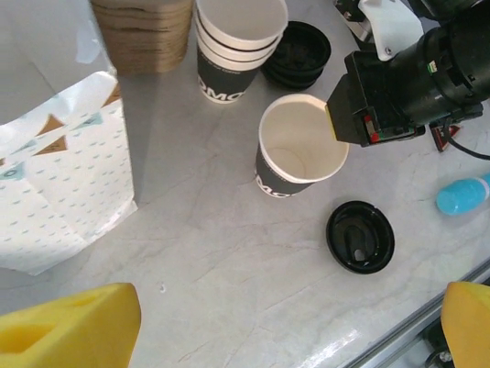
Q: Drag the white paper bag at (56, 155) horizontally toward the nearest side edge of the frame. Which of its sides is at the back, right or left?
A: right
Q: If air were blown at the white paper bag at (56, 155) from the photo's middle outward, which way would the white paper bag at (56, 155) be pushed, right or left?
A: left
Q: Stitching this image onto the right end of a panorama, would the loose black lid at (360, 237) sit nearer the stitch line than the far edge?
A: no
